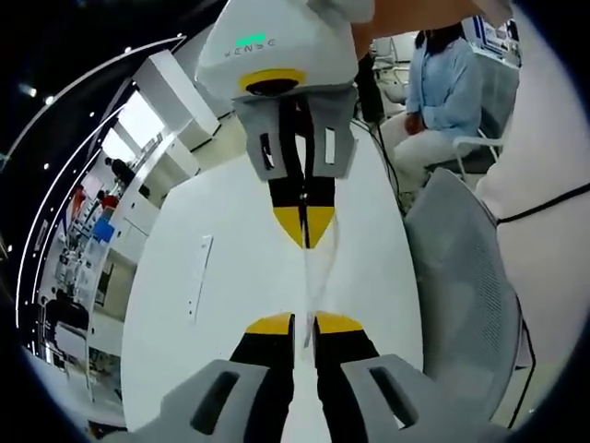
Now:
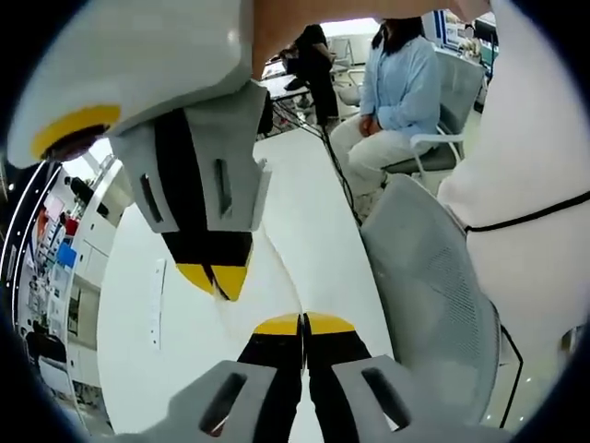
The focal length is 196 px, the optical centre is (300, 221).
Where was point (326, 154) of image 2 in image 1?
[374, 147]
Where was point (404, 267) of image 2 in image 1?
[441, 255]
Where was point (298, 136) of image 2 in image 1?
hidden
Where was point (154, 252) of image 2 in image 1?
[202, 228]
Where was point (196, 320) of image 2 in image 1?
[238, 293]
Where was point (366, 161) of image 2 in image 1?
[411, 158]
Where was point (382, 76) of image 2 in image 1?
[426, 76]
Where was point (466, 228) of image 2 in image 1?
[497, 221]
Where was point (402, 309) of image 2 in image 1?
[435, 297]
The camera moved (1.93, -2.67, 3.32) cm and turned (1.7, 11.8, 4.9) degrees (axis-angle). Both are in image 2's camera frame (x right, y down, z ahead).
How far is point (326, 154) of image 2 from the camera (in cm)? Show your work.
Same point in image 1: (374, 147)
Lens distortion: too large to triangulate
Estimated depth ≈ 57.6 cm
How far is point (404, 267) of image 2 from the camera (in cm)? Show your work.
Same point in image 1: (441, 255)
Lens distortion: too large to triangulate
Estimated depth ≈ 30.0 cm
